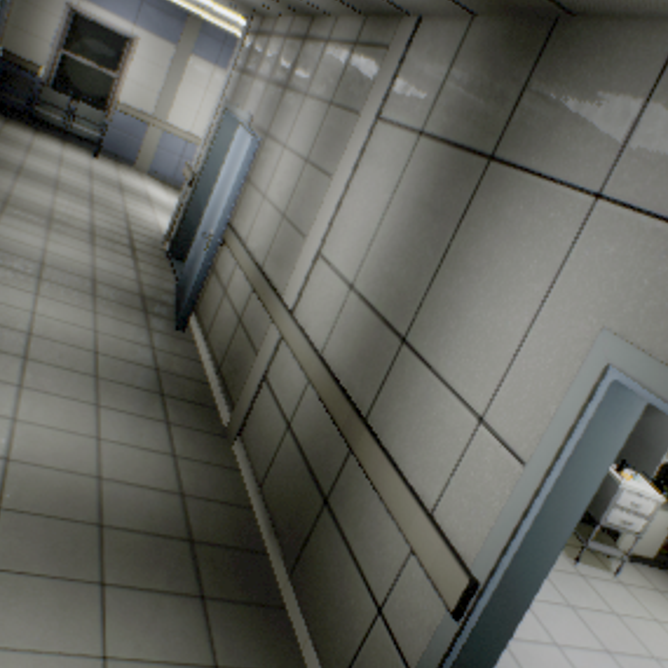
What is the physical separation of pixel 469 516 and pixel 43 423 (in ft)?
10.3

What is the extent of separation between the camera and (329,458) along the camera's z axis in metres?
4.24

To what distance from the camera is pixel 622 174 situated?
2.74 meters

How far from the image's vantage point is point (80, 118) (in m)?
15.9

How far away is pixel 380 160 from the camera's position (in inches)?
193

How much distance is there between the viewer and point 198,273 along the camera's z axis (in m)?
7.61

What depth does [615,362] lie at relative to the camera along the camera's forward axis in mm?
2419

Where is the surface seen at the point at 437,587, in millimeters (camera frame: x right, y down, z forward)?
(420, 1008, 2880)

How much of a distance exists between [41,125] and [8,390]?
39.7ft

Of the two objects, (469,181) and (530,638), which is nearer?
(469,181)

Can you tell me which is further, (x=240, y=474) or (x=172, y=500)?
(x=240, y=474)

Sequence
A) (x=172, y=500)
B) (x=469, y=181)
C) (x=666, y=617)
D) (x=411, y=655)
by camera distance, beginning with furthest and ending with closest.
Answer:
(x=666, y=617), (x=172, y=500), (x=469, y=181), (x=411, y=655)

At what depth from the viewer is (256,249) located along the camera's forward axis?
22.5 ft

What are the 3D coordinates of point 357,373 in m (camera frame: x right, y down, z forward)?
(0.16, 0.24, 4.24)

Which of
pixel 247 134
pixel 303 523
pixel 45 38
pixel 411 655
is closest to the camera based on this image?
pixel 411 655

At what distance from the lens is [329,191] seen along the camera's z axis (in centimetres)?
552

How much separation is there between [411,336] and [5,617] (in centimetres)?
221

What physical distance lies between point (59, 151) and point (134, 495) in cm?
1154

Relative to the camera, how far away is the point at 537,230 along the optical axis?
10.2 feet

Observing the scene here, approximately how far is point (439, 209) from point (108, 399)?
2.99 metres

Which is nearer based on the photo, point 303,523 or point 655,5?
point 655,5

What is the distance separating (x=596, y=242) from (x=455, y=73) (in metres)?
1.93

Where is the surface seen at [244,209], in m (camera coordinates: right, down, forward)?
(-0.82, -1.20, 7.65)
